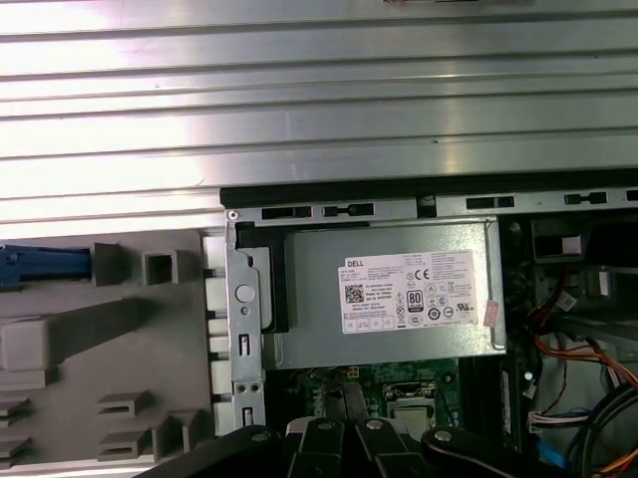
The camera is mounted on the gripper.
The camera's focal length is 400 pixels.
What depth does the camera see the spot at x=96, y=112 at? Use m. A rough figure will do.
0.38 m
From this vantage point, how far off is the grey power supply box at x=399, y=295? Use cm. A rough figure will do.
22 cm
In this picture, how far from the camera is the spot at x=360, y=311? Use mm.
221 mm
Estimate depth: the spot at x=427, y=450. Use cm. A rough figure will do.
10 cm
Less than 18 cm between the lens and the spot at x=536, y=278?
no
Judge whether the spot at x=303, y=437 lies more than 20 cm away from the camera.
no
